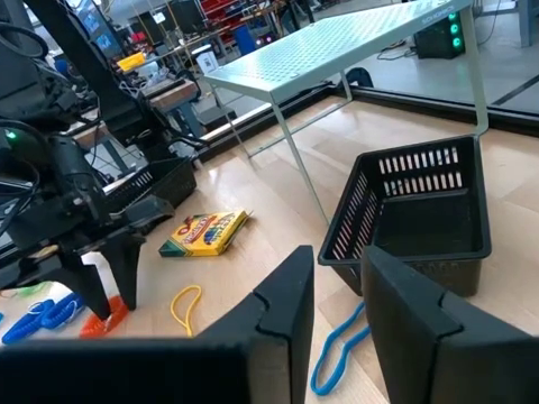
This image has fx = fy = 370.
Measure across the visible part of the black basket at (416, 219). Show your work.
Real size ≈ 11.4 cm
Edges: (334, 216), (487, 216)
Apparent size = 487 − 334 = 153 px
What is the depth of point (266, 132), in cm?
72.0
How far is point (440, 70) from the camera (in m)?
3.04
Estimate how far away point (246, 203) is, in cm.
49.7
